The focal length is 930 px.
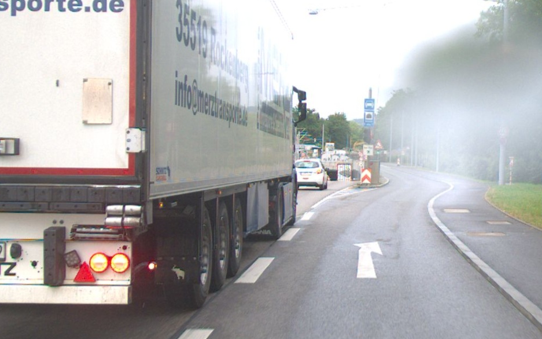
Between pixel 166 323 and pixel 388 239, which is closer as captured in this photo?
pixel 166 323

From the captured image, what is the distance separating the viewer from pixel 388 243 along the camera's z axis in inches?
658

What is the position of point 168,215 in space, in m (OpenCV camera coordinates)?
(-0.89, 0.38, 8.35)

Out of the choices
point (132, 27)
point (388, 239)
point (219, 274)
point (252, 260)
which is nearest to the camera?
point (132, 27)

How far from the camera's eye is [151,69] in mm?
6553

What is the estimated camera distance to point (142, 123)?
20.7ft

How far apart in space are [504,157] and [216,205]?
5499 cm

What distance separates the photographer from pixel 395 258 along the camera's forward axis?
1385cm

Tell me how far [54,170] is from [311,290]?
17.6 feet

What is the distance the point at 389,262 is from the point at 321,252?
5.22 feet

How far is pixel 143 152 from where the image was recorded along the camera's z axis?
6.45 meters

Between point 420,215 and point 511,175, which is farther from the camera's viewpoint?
point 511,175

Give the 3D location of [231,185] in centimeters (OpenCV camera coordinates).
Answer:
(-44, 18, 1088)

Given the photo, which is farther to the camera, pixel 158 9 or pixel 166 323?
pixel 166 323

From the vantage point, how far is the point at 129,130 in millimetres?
6031

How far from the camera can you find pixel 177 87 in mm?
7485

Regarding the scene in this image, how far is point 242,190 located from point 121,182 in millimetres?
6044

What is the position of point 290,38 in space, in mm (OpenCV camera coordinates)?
(394, -2529, 19016)

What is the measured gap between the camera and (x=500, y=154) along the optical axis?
6273cm

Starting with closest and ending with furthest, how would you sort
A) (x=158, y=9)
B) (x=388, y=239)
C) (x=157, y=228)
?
(x=158, y=9) < (x=157, y=228) < (x=388, y=239)

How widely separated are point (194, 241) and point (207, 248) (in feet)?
1.69

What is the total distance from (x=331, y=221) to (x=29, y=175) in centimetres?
1642

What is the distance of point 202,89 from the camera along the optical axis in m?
8.65
